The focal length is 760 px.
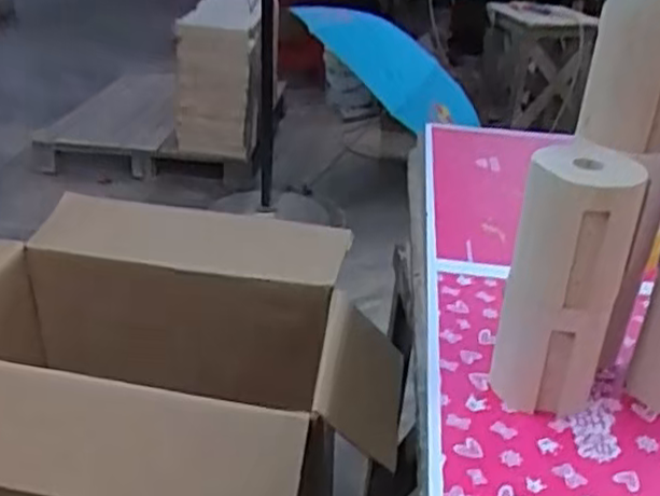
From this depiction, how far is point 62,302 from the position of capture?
42.74 inches

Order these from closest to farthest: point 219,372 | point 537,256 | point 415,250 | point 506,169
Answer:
point 537,256 → point 415,250 → point 219,372 → point 506,169

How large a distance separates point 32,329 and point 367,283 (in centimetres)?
129.4

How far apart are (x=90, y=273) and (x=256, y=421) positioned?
0.412 m

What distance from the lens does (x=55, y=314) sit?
110.3 cm

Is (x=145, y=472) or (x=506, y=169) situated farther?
(x=506, y=169)

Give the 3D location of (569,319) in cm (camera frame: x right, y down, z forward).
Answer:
(18.0, 5.4, 57.4)

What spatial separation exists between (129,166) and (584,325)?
241.5cm

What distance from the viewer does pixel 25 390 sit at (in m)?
0.822

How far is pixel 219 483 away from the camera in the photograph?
76.3 cm

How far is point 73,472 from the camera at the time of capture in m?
0.790

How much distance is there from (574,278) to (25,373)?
58.7cm

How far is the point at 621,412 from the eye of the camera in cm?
62.2

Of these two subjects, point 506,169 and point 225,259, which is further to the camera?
point 506,169

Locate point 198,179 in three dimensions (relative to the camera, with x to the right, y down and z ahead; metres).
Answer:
(-0.480, -0.250, 2.775)

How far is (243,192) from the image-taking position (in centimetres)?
266.1

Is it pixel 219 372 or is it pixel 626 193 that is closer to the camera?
pixel 626 193

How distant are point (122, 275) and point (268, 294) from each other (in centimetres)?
20.6

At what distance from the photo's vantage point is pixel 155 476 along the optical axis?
78.1cm

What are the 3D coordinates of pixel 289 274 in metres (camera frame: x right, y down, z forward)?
(-0.054, 0.035, 1.009)

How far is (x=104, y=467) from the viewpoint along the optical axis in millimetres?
793

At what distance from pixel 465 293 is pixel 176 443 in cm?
33.6

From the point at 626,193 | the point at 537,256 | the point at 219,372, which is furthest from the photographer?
the point at 219,372
